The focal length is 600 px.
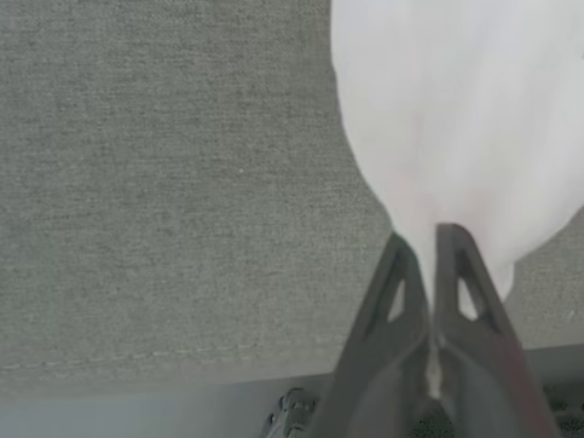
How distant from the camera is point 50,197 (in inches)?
7.94

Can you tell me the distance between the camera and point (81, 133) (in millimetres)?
194

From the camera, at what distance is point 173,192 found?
196 mm

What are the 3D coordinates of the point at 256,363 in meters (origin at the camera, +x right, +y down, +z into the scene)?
(-0.010, 0.048, 0.215)

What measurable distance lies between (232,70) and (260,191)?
3.8 cm

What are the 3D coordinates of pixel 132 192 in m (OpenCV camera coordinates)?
(-0.046, -0.009, 0.198)

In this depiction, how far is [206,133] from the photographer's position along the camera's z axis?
0.618 ft

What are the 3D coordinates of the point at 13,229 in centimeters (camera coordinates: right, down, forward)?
(-8.2, 0.2, 20.7)

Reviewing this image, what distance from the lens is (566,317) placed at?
19.5 centimetres

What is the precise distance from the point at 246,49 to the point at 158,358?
0.107 metres

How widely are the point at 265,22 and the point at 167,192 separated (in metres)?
0.060

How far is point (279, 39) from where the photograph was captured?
176 mm

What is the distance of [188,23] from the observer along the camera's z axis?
17.9 centimetres

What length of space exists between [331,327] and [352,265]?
2.4 centimetres

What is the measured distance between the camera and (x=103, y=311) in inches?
8.41

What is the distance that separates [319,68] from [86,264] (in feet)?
0.314

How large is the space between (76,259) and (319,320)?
7.8 centimetres

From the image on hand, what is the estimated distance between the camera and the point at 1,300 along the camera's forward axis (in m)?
0.217
